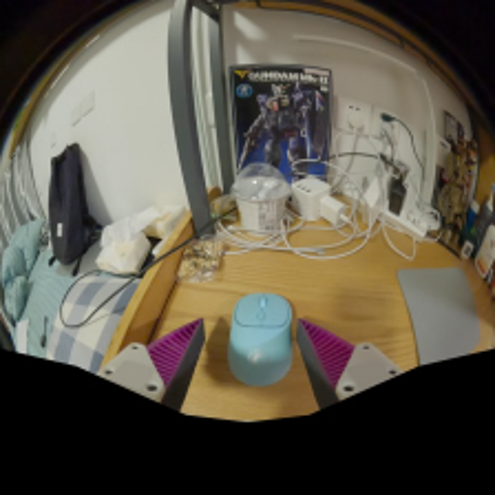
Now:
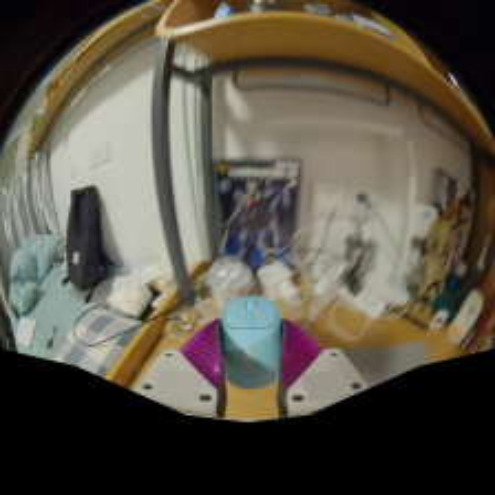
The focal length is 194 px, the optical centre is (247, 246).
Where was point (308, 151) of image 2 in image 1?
[329, 69]
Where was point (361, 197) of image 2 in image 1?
[385, 118]
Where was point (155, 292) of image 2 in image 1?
[154, 240]
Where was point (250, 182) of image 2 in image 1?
[275, 86]
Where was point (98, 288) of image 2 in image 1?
[86, 255]
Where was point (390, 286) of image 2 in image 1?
[421, 210]
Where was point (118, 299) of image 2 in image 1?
[109, 257]
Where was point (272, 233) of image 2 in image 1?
[305, 140]
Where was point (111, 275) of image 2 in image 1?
[99, 235]
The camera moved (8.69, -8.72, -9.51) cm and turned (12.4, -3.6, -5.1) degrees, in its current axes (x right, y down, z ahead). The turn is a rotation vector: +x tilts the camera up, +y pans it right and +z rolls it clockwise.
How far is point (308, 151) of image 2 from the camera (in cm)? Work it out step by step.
Same point in image 1: (329, 69)
Lens distortion: too large to triangulate
Depth by eye: about 40.5 cm
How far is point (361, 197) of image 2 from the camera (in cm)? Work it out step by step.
Same point in image 1: (385, 118)
Lens distortion: too large to triangulate
Depth by eye: about 40.4 cm
